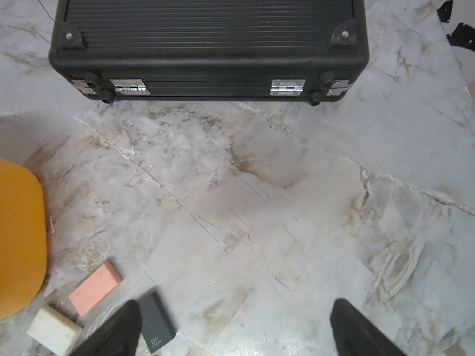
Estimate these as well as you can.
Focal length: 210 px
Question: Along the viewing direction, how far away is the white eraser near (x=52, y=329)?
Answer: 20.4 cm

Question: teleop here, will the pink eraser near (x=103, y=280) fit between the pads at 4.1 cm open? Return a boolean.
Answer: true

Question: How far does the camera sit from the black latched case?
Answer: 19.3 cm

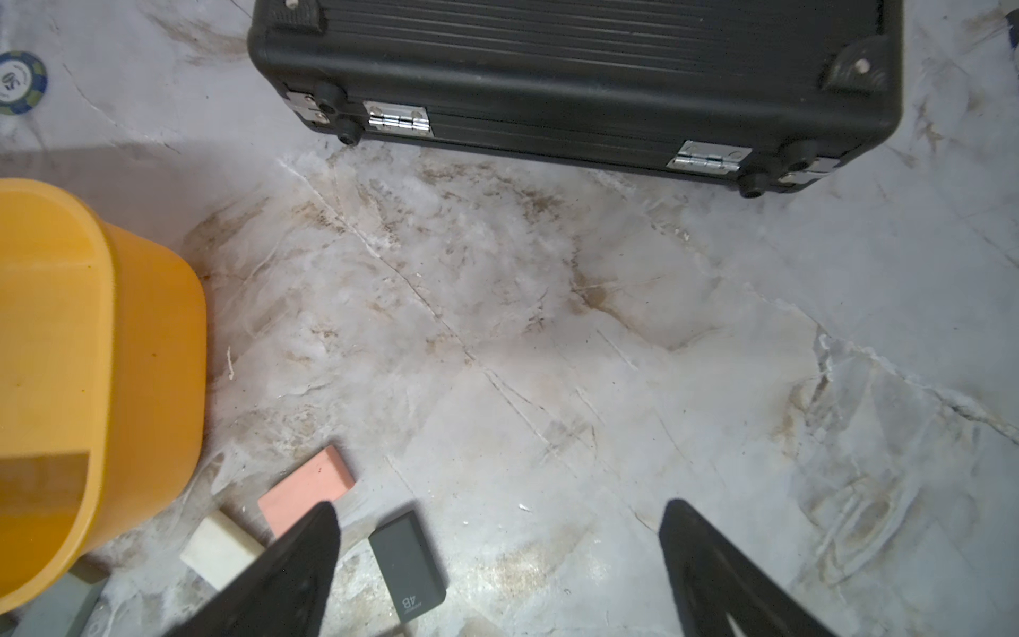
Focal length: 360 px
Question: Along the viewing direction, how far away is the dark eraser near (x=405, y=558)?
Answer: 18.7 cm

Question: teleop here, will the dark eraser near (x=405, y=558) fit between the pads at 4 cm open? Return a boolean.
Answer: true

Question: How far does the camera sit from the pink eraser near (x=320, y=481)?
Answer: 19.2 cm

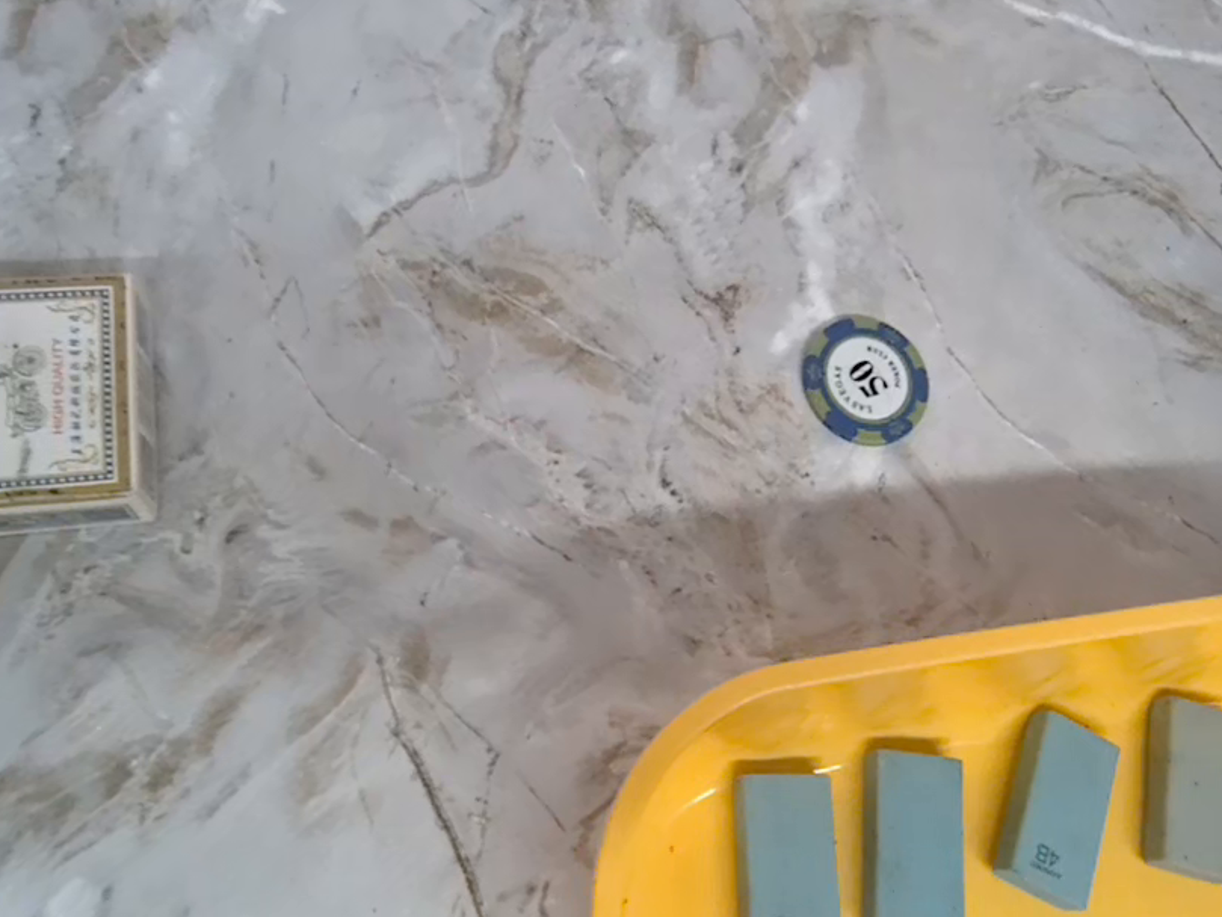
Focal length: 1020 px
Question: Along the viewing direction, how far away is the small round poker chip?
Answer: 31.0 cm

Question: teleop here, will the small round poker chip fit between the pads at 2 cm open? Return a boolean.
Answer: false

